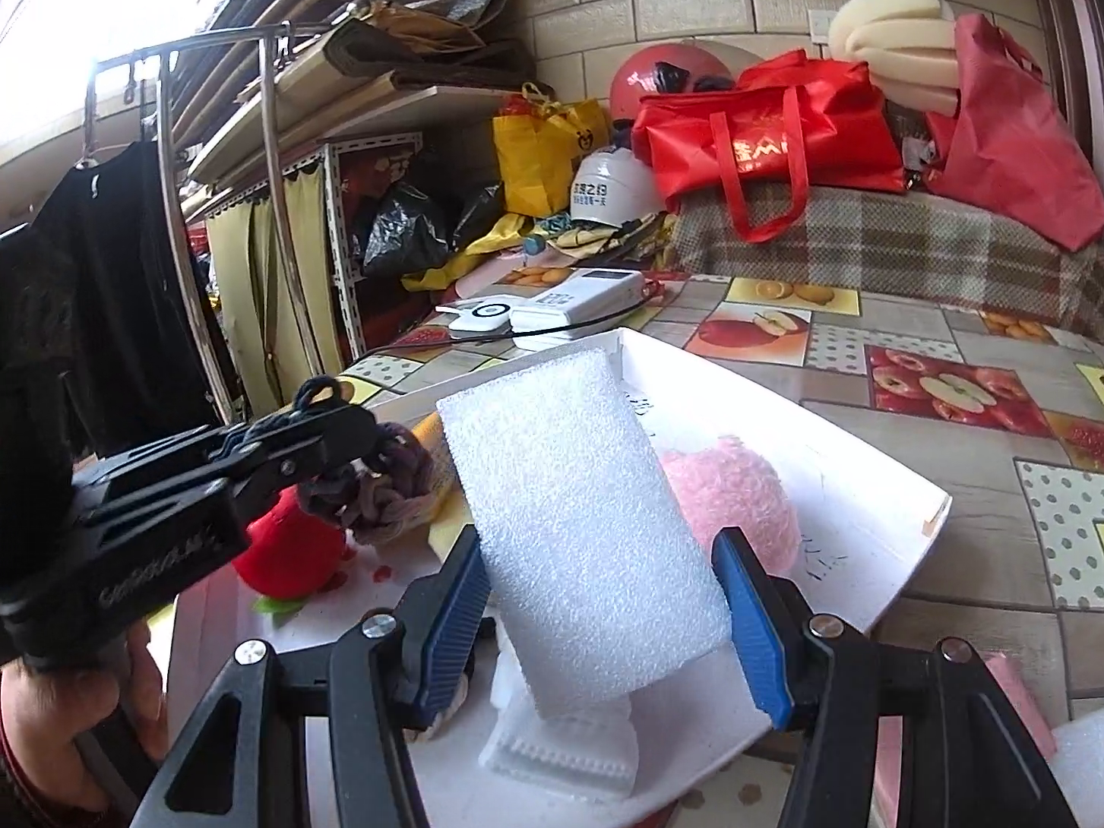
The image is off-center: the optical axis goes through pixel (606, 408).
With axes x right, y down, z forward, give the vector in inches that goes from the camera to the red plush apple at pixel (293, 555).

(-5.2, 2.4, 6.4)

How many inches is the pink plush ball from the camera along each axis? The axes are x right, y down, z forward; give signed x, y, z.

(1.8, 1.1, 6.8)

